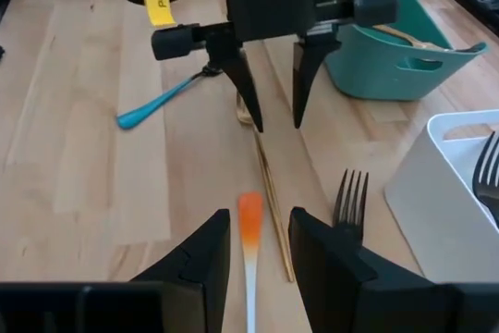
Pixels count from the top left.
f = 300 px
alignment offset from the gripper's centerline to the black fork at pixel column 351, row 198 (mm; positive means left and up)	(-96, -66)
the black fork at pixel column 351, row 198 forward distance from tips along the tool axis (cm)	15.1
